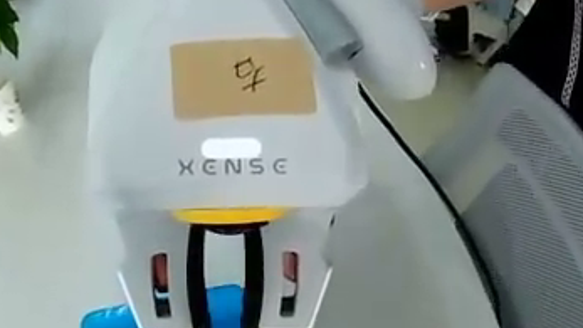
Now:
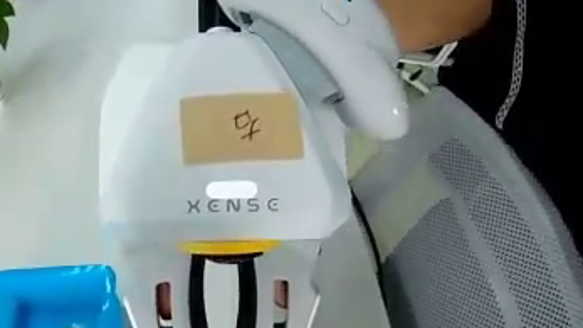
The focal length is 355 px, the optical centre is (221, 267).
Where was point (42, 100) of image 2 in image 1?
[69, 106]
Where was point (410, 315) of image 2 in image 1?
[496, 280]
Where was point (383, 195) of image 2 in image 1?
[457, 173]
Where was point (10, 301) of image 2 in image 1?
out of view
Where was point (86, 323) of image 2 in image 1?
out of view
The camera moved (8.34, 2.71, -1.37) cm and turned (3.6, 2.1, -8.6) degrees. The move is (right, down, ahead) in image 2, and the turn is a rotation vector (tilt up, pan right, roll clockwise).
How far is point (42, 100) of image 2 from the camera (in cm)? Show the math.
Same point in image 1: (69, 106)
Lens distortion: too large to triangulate
Depth by eye ≈ 48.1 cm
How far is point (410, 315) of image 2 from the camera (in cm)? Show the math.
Same point in image 1: (496, 280)
Lens distortion: too large to triangulate
Depth by eye ≈ 30.8 cm
